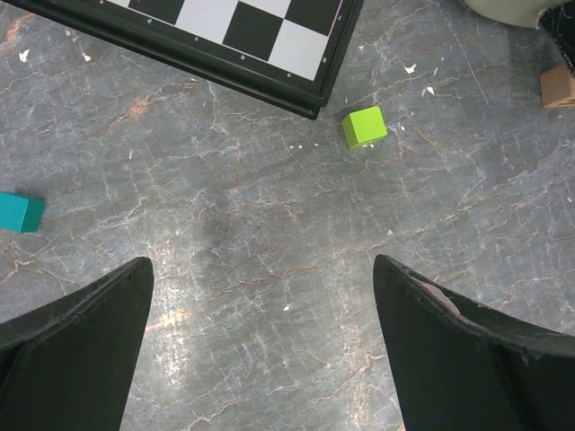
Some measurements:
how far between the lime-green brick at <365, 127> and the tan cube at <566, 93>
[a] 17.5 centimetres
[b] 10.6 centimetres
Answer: [a]
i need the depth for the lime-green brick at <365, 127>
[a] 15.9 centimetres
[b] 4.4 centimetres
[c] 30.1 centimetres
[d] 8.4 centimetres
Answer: [c]
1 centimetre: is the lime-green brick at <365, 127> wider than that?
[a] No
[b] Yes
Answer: [b]
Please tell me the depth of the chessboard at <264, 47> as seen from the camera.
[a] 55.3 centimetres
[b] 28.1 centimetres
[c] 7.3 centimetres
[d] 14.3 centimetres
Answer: [b]
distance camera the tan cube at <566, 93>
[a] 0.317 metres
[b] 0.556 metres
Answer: [a]
